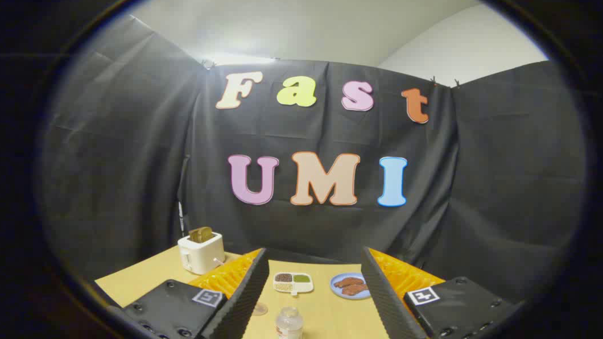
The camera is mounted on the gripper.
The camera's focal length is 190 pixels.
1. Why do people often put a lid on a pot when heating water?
A lid keeps heat in, so the water boils sooner.
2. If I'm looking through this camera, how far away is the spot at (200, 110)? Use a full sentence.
The z-distance from the camera to the spot at (200, 110) is 107.1 cm.
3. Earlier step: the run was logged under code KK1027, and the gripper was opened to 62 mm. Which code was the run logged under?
KK1027
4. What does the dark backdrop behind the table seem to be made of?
It seems to be made of black fabric.
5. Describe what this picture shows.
A gripper with two fingers reaches over a light table holding a toaster, a divided dish, a plate of brown food and a small clear container, with colourful letters spelling "Fast UMI" on a black backdrop behind.
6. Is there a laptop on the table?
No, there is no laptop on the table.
